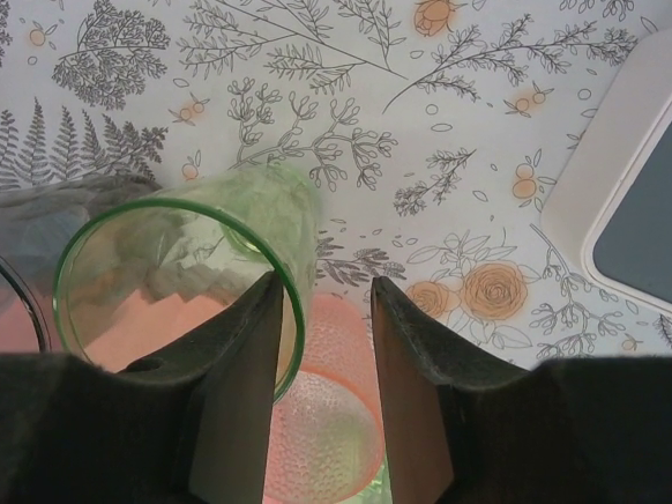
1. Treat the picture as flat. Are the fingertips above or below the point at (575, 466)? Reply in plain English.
The fingertips appear above the point at (575, 466) in the picture.
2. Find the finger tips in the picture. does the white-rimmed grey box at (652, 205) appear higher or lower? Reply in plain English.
The white-rimmed grey box at (652, 205) is higher in the picture.
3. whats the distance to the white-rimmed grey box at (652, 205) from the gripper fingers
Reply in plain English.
The white-rimmed grey box at (652, 205) lies roughly 15.1 cm from the fingertips.
